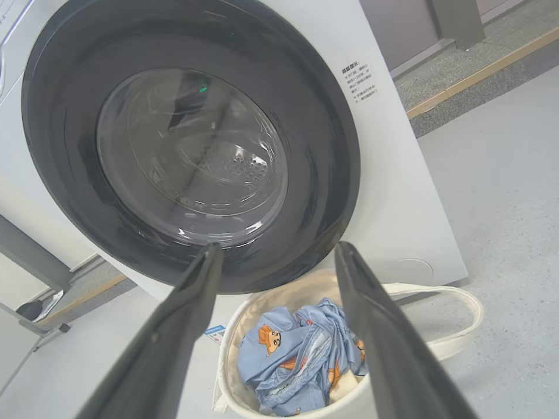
Compute the depth of the point at (414,343) in camera coordinates. I need it in cm. Reply in plain English.
Depth: 7 cm.
Tell me which of the point at (190,165) and the point at (13,223) sits nearer to the lens. Reply in plain English.
I'd say the point at (190,165).
Of the point at (191,233) and the point at (388,345), which has the smaller depth? Reply in plain English.
Should be the point at (388,345).
Next, the distance between the point at (388,345) and the point at (64,205). I need it in cm. Reply in plain English.
I'd say 54 cm.
Say the depth of the point at (64,205). I need it in cm. Reply in plain English.
I'd estimate 46 cm.
please estimate depth for the point at (395,60)
I need it in cm. Reply in plain English.
Estimated at 123 cm.
How far apart, point to point, are the point at (191,233) and the point at (395,60), in cm? Reply in plain English.
Roughly 118 cm in a straight line.
